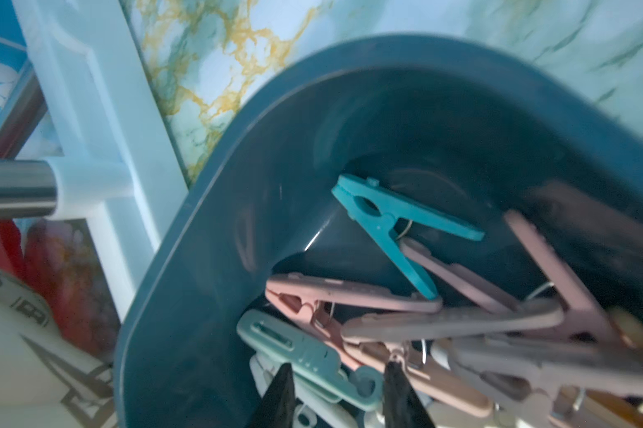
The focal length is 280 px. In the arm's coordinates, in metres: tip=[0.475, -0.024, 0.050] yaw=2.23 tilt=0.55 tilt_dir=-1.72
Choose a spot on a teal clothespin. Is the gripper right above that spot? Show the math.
Teal clothespin: at (386, 227)
Spot straight below the gripper: (350, 351)
Gap right in the picture ≈ 0.014 m
Gap up in the picture ≈ 0.047 m
Picture right, in the arm's axes = (cos(yaw), sin(yaw)) = (cos(2.23), sin(2.23)) = (-0.612, 0.790)
Picture up, in the arm's axes = (-sin(yaw), cos(yaw)) = (-0.790, -0.612)
Move = gap right × picture right + gap up × picture up = 0.014 × (-0.612, 0.790) + 0.047 × (-0.790, -0.612) = (-0.046, -0.018) m
Goal = tip + move = (0.475, -0.024) + (-0.046, -0.018) = (0.429, -0.042) m
Length of the move = √((-0.046)² + (-0.018)²) = 0.049 m
Lined up (within 0.02 m)? 0.049 ≥ 0.02, so no
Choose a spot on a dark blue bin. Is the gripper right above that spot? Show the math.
Dark blue bin: at (184, 279)
Spot straight below the gripper: (350, 351)
Gap right in the picture ≈ -0.043 m
Gap up in the picture ≈ 0.033 m
Picture right, in the arm's axes = (cos(yaw), sin(yaw)) = (cos(2.23), sin(2.23)) = (-0.612, 0.790)
Picture up, in the arm's axes = (-sin(yaw), cos(yaw)) = (-0.790, -0.612)
Move = gap right × picture right + gap up × picture up = -0.043 × (-0.612, 0.790) + 0.033 × (-0.790, -0.612) = (0.000, -0.054) m
Goal = tip + move = (0.475, -0.024) + (0.000, -0.054) = (0.475, -0.078) m
Length of the move = √(0.000² + (-0.054)²) = 0.054 m
Lined up (within 0.02 m)? 0.054 ≥ 0.02, so no
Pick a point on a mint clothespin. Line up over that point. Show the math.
Mint clothespin: at (300, 354)
Spot straight below the gripper: (350, 351)
Gap right in the picture ≈ -0.020 m
Gap up in the picture ≈ -0.002 m
Picture right, in the arm's axes = (cos(yaw), sin(yaw)) = (cos(2.23), sin(2.23)) = (-0.612, 0.790)
Picture up, in the arm's axes = (-sin(yaw), cos(yaw)) = (-0.790, -0.612)
Move = gap right × picture right + gap up × picture up = -0.020 × (-0.612, 0.790) + (-0.002) × (-0.790, -0.612) = (0.014, -0.015) m
Goal = tip + move = (0.475, -0.024) + (0.014, -0.015) = (0.489, -0.039) m
Length of the move = √(0.014² + (-0.015)²) = 0.021 m
Already lined up (within 0.02 m)? 0.021 ≥ 0.02, so no
